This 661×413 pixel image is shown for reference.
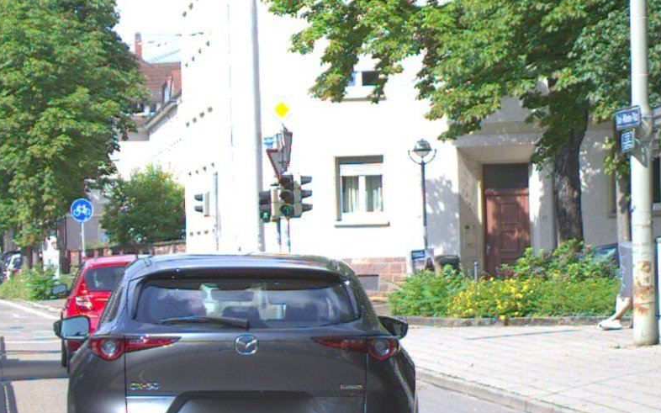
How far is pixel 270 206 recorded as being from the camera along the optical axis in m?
69.5

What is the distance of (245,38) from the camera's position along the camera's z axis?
6967cm

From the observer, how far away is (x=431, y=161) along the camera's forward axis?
225ft

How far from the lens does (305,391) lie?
45.3 feet

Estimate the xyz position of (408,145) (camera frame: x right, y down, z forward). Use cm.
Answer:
(184, -142, 6863)

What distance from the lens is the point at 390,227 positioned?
226ft

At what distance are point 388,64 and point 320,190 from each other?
13.3 metres

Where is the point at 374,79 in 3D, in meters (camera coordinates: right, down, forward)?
(0.96, -2.74, 62.83)

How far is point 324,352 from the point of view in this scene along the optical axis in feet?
45.3

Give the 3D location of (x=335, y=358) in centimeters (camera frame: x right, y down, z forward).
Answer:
(2, 73, 1386)

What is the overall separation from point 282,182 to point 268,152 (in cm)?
81

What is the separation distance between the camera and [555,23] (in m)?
51.4

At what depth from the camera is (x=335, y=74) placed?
69.2 metres

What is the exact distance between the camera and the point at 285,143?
69.4 meters

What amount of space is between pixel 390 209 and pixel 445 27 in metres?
8.33

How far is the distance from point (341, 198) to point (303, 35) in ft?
13.1

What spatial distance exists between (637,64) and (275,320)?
1110 inches
